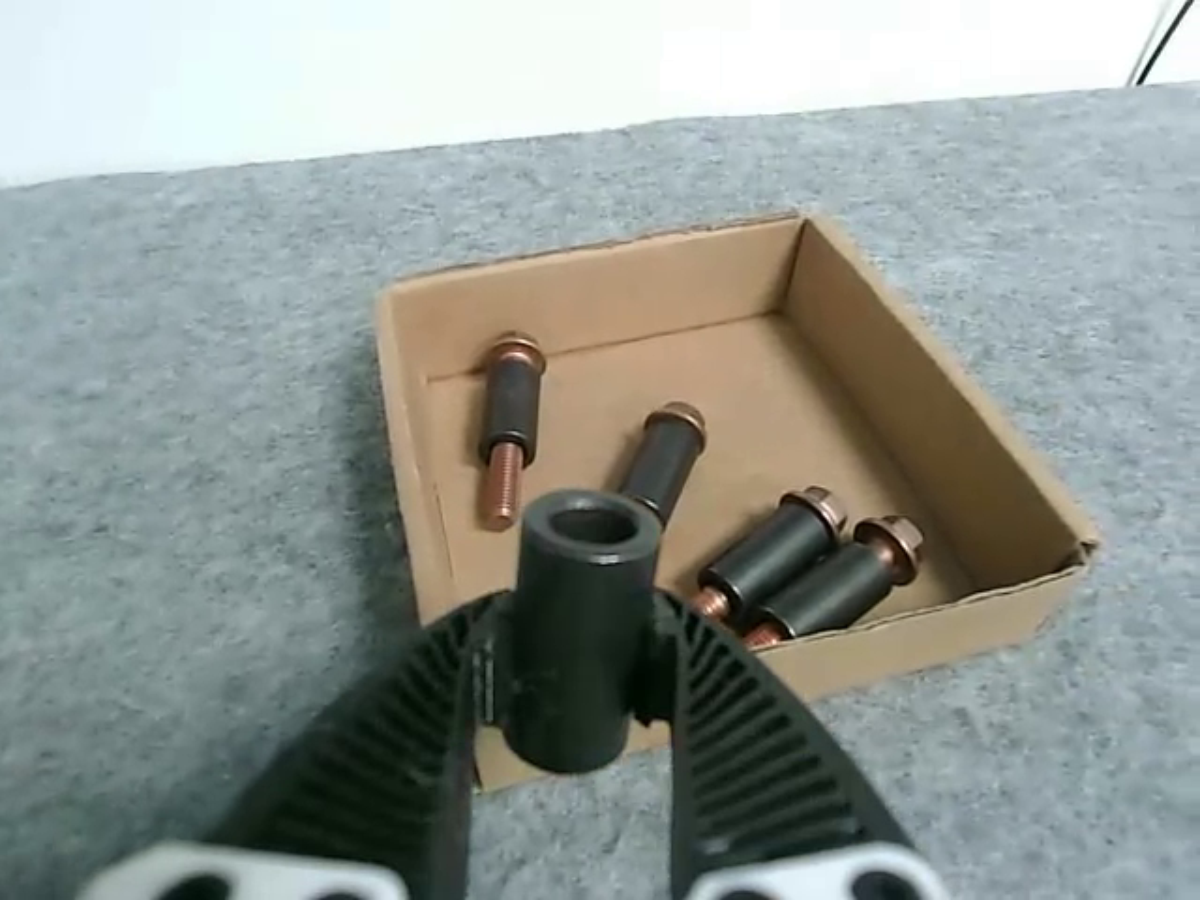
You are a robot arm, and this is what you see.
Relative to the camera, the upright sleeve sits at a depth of one hundred eleven millimetres.
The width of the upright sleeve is twenty-one millimetres.
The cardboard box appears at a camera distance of two hundred fifty-nine millimetres.
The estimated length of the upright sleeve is forty millimetres.
